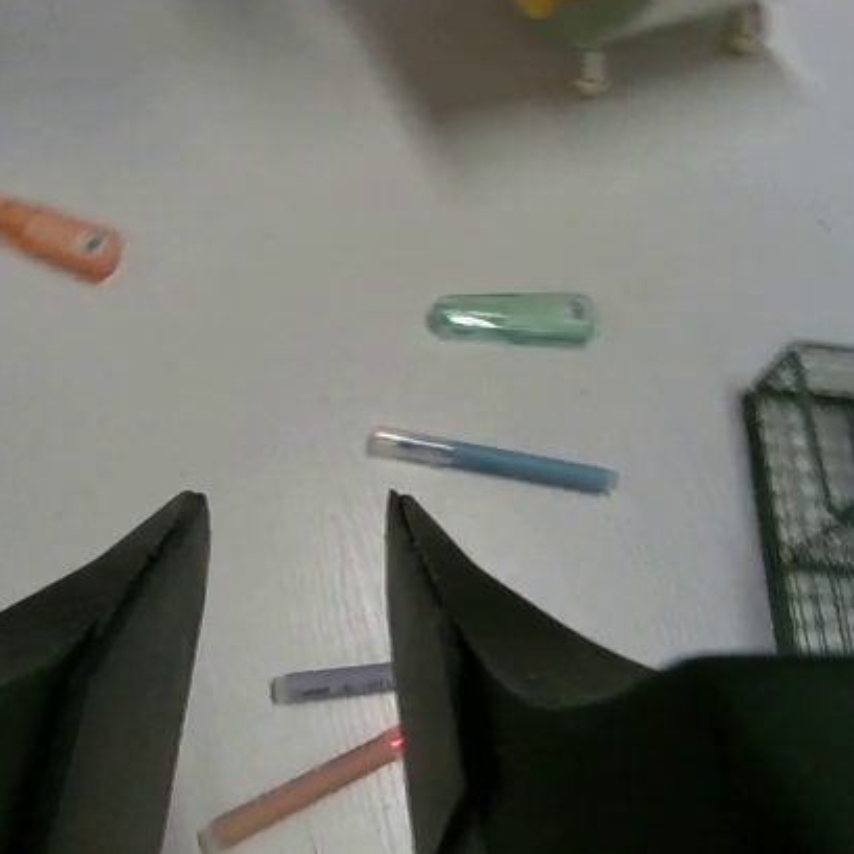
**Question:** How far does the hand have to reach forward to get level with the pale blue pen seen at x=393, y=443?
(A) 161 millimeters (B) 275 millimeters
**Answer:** (A)

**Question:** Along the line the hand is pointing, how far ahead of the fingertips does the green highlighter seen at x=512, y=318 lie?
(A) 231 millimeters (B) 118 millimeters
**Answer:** (A)

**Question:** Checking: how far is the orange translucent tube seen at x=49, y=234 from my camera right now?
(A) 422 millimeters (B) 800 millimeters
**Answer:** (A)

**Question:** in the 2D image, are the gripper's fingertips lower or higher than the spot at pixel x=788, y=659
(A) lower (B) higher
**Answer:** (B)

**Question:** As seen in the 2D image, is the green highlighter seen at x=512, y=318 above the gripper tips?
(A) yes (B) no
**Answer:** (A)

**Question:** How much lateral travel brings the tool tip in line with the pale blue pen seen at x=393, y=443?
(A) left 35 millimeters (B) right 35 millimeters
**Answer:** (B)

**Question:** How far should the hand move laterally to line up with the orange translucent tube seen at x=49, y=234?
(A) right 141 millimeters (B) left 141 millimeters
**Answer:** (B)

